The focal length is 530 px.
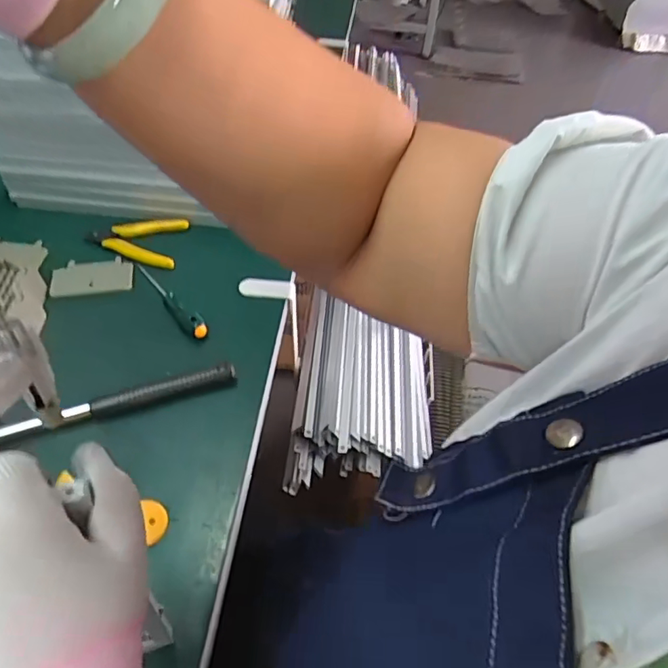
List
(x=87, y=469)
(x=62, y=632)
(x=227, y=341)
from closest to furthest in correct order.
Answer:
(x=62, y=632) < (x=87, y=469) < (x=227, y=341)

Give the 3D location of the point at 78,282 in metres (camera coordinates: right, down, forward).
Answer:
(-0.282, -0.057, 0.588)

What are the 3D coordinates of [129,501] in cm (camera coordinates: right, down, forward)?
(-9.8, 8.0, 25.5)

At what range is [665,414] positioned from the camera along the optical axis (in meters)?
0.188

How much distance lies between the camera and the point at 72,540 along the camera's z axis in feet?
0.741

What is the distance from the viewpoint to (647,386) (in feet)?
0.650

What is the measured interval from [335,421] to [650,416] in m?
0.459

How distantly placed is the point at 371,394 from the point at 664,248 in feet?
1.486

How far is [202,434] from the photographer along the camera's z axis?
0.512 metres

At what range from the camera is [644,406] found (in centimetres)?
19.5

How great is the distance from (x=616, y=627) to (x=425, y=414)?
0.478 meters

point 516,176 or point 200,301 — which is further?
point 200,301

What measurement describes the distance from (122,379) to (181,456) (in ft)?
0.358

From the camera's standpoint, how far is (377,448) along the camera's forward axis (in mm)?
640

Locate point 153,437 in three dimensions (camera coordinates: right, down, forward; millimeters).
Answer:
(-169, 97, 496)

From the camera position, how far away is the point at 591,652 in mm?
166

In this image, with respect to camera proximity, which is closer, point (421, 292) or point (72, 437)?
point (421, 292)

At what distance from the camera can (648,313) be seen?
0.199 meters

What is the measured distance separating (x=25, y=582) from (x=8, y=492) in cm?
3.6

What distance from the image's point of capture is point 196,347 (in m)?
0.550

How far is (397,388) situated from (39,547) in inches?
18.15

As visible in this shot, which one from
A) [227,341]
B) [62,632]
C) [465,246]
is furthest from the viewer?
[227,341]

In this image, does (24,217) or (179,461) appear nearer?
(179,461)
